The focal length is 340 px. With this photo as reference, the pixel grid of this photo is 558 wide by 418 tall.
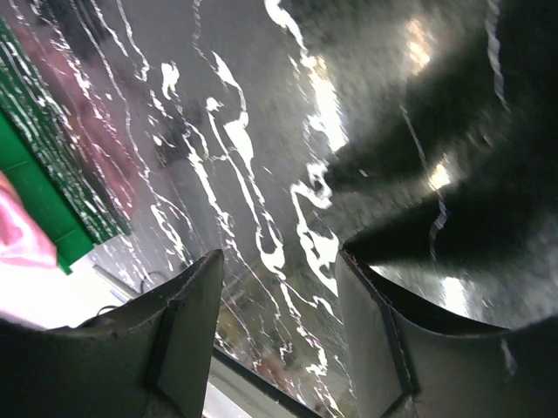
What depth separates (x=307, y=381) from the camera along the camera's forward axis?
0.269 meters

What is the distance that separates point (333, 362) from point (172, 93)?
184 millimetres

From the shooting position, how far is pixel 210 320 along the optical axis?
12.4 centimetres

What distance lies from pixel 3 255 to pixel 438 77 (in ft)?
1.934

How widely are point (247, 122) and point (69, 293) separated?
32.53 inches

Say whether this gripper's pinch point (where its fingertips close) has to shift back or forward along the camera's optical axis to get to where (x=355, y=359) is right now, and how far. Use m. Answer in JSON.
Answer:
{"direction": "back", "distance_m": 0.034}

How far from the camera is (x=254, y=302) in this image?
0.249 metres

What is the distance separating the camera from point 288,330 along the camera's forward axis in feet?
0.777

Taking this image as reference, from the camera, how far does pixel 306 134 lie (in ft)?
0.410

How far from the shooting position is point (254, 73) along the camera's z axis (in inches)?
4.92

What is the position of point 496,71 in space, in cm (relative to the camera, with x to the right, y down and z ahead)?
(4.8, -3.2, 7.6)

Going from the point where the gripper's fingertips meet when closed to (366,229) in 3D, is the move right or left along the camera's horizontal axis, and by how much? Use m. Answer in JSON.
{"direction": "right", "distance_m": 0.034}

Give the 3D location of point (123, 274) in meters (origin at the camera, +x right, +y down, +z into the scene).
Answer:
(-0.267, 0.104, 0.569)

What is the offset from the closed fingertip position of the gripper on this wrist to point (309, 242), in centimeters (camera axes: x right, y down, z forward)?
(1.4, -0.5, 1.3)

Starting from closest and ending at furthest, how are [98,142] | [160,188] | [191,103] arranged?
[191,103]
[160,188]
[98,142]

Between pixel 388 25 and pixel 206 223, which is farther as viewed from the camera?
pixel 206 223

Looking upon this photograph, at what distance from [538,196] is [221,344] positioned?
360 millimetres

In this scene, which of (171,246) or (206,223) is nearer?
(206,223)

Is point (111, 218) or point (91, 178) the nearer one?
point (91, 178)

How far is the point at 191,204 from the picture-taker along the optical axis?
0.226 m

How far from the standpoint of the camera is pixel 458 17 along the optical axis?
0.248 ft

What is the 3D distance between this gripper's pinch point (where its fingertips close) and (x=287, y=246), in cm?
2.8

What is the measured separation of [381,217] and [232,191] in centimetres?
8.7

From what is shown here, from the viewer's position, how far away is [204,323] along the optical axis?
0.114m

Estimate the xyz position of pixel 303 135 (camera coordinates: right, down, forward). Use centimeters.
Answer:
(0.8, -2.9, 12.6)

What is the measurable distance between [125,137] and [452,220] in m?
0.218

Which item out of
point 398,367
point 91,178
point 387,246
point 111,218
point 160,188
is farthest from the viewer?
point 111,218
